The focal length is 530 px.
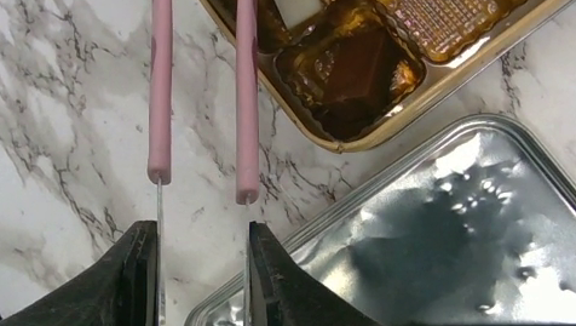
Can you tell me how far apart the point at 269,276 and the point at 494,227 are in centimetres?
15.6

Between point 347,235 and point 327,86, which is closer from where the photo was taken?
point 327,86

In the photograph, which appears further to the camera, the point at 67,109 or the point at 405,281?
the point at 67,109

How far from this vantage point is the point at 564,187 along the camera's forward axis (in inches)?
8.72

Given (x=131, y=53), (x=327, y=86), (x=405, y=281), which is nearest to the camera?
(x=327, y=86)

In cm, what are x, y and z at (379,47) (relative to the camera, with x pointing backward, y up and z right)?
(-20.6, 4.4, 3.4)

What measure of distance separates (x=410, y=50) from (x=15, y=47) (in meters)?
0.225

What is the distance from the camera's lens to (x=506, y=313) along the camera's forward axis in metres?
0.229

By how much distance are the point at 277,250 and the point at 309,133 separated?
79mm

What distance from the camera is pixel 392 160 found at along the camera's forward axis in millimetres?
239

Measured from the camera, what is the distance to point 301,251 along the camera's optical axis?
0.804 ft

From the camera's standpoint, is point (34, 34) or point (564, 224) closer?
point (564, 224)

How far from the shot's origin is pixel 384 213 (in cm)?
23.9

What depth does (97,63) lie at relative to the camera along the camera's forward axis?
276mm

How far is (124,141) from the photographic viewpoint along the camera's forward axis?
0.896ft

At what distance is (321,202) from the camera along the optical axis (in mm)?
248

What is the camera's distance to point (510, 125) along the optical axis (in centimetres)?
22.4

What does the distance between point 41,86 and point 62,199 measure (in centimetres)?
6.6

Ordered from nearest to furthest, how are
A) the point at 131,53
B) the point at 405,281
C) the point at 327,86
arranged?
the point at 327,86
the point at 405,281
the point at 131,53

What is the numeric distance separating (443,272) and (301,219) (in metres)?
0.065

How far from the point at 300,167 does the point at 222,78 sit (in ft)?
0.193

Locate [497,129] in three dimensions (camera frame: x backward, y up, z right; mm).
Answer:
(-227, 14, 85)

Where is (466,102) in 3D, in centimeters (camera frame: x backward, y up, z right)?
(-23.2, 2.5, 7.4)
